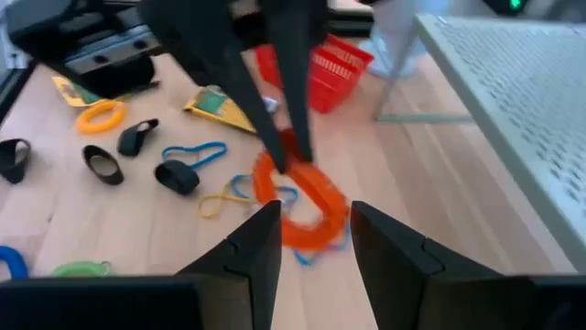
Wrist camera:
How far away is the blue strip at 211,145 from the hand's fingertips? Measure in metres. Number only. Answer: 0.281
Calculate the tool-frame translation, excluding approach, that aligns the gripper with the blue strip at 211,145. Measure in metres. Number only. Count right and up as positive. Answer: -0.110, -0.051
